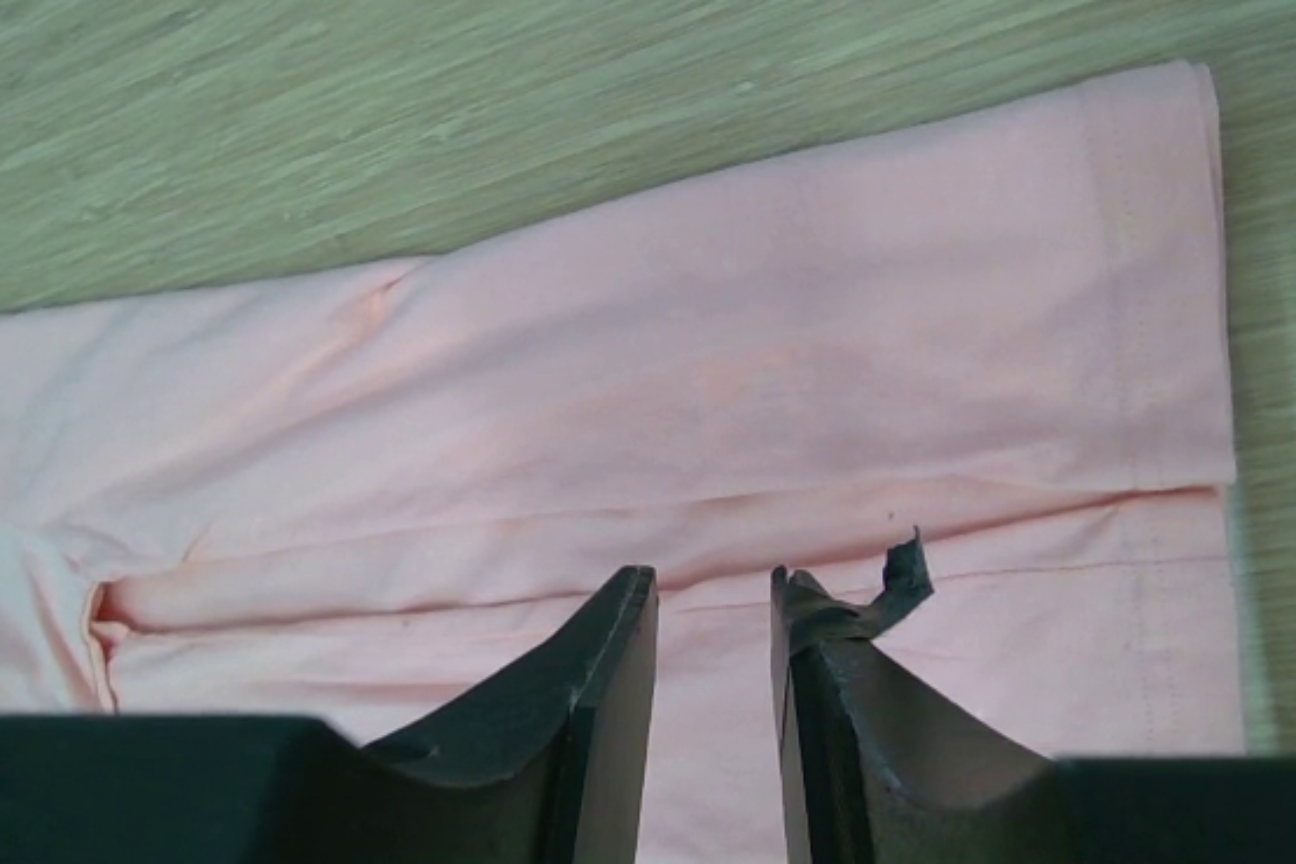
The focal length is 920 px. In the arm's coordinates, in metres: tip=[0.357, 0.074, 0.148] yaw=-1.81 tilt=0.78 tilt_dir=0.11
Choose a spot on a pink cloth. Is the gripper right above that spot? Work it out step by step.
Pink cloth: at (328, 491)
Going straight down, the gripper lands at: (860, 476)
Error right in the image ≈ -0.195 m
Error up in the image ≈ -0.016 m
Image right, in the arm's axes = (cos(yaw), sin(yaw)) = (cos(-1.81), sin(-1.81)) = (-0.237, -0.972)
Image up, in the arm's axes = (-sin(yaw), cos(yaw)) = (0.972, -0.237)
Move = error right * image right + error up * image up = -0.195 * (-0.237, -0.972) + (-0.016) * (0.972, -0.237) = (0.031, 0.193) m
Target = tip + move = (0.357, 0.074) + (0.031, 0.193) = (0.388, 0.267) m
Distance to move = sqrt(0.031^2 + 0.193^2) = 0.195 m
Lined up (within 0.02 m)? 0.195 >= 0.02, so no
